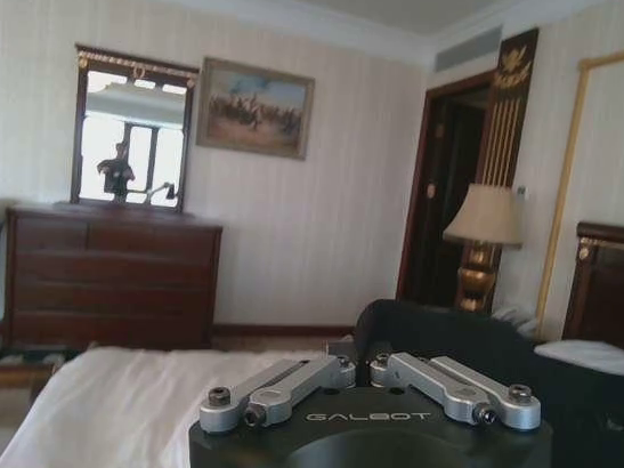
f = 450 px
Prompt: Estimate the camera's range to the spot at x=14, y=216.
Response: Roughly 2.49 m.

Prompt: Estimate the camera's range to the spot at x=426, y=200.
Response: Roughly 3.59 m.

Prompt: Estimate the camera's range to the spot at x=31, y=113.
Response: Roughly 2.87 m.

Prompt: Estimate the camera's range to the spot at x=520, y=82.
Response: Roughly 2.59 m.

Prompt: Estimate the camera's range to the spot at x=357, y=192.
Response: Roughly 3.59 m.

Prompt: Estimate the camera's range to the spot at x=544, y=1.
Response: Roughly 2.50 m.

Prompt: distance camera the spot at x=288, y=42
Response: Roughly 3.28 m.

